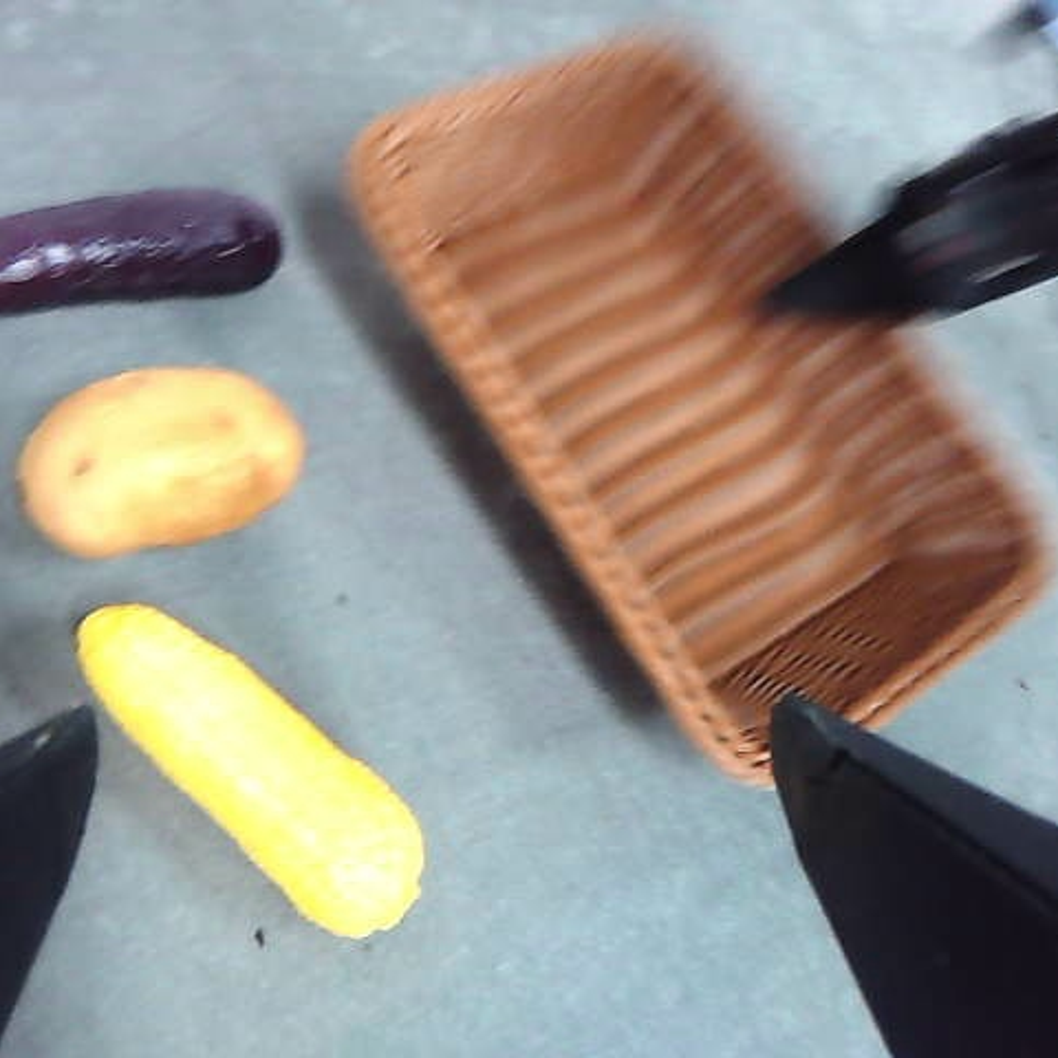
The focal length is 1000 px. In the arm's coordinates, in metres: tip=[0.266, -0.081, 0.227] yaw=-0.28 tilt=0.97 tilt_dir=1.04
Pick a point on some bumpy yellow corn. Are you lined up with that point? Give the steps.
Bumpy yellow corn: pixel (311, 814)
Going straight down, the gripper lands at: (203, 981)
Error right in the image ≈ 0.022 m
Error up in the image ≈ 0.041 m
Image right, in the arm's axes = (cos(yaw), sin(yaw)) = (cos(-0.28), sin(-0.28)) = (0.961, -0.276)
Image up, in the arm's axes = (-sin(yaw), cos(yaw)) = (0.276, 0.961)
Move = error right × image right + error up × image up = 0.022 × (0.961, -0.276) + 0.041 × (0.276, 0.961) = (0.032, 0.033) m
Target = tip + move = (0.266, -0.081) + (0.032, 0.033) = (0.298, -0.048) m
Length of the move = √(0.032² + 0.033²) = 0.046 m
Lined up (within 0.02 m)? 0.046 ≥ 0.02, so no
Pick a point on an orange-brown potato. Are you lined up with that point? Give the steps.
Orange-brown potato: pixel (159, 457)
Going straight down, the gripper lands at: (203, 981)
Error right in the image ≈ -0.040 m
Error up in the image ≈ 0.145 m
Image right, in the arm's axes = (cos(yaw), sin(yaw)) = (cos(-0.28), sin(-0.28)) = (0.961, -0.276)
Image up, in the arm's axes = (-sin(yaw), cos(yaw)) = (0.276, 0.961)
Move = error right × image right + error up × image up = -0.040 × (0.961, -0.276) + 0.145 × (0.276, 0.961) = (0.002, 0.150) m
Target = tip + move = (0.266, -0.081) + (0.002, 0.150) = (0.268, 0.069) m
Length of the move = √(0.002² + 0.150²) = 0.150 m
Lined up (within 0.02 m)? 0.150 ≥ 0.02, so no
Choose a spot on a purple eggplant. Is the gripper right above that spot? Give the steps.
Purple eggplant: pixel (148, 243)
Going straight down, the gripper lands at: (203, 981)
Error right in the image ≈ -0.058 m
Error up in the image ≈ 0.252 m
Image right, in the arm's axes = (cos(yaw), sin(yaw)) = (cos(-0.28), sin(-0.28)) = (0.961, -0.276)
Image up, in the arm's axes = (-sin(yaw), cos(yaw)) = (0.276, 0.961)
Move = error right × image right + error up × image up = -0.058 × (0.961, -0.276) + 0.252 × (0.276, 0.961) = (0.014, 0.258) m
Target = tip + move = (0.266, -0.081) + (0.014, 0.258) = (0.280, 0.177) m
Length of the move = √(0.014² + 0.258²) = 0.258 m
Lined up (within 0.02 m)? 0.258 ≥ 0.02, so no
